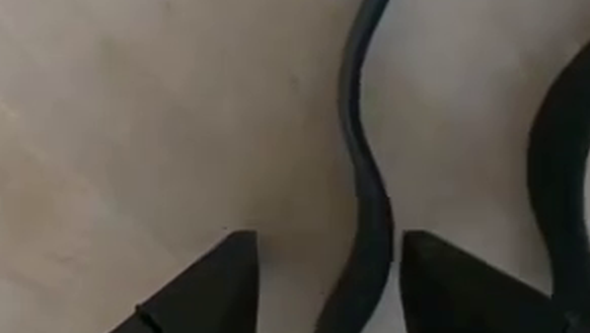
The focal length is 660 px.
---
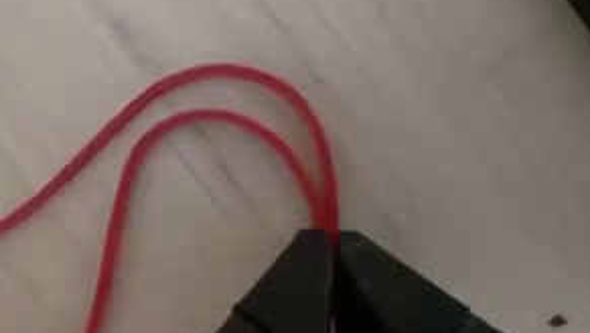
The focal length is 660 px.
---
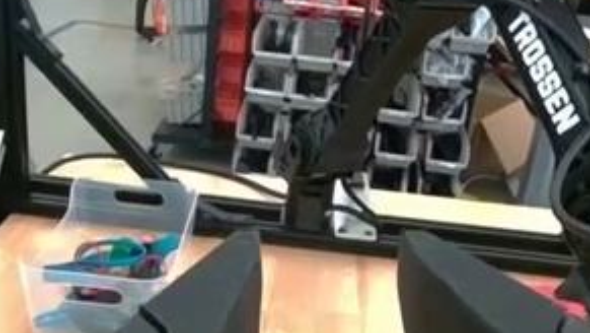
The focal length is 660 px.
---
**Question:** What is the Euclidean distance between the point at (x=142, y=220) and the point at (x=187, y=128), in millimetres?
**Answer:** 2160 mm

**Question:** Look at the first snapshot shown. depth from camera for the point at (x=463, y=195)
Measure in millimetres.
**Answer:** 111 mm

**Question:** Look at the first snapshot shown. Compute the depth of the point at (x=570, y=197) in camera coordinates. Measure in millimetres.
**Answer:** 108 mm

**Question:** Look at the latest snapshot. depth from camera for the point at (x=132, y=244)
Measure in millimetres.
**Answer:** 636 mm

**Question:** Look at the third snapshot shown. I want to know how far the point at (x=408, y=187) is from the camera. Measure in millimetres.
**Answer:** 2430 mm

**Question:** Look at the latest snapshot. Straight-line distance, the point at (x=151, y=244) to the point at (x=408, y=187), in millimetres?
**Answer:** 1877 mm

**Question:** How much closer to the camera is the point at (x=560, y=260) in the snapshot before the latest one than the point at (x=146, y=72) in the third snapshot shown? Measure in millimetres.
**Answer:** 3676 mm

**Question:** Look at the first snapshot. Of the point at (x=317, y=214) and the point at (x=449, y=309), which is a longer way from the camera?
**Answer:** the point at (x=317, y=214)

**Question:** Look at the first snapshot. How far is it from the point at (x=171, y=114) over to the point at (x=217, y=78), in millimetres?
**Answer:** 9 mm

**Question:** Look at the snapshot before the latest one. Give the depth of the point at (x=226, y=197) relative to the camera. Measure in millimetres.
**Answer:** 98 mm

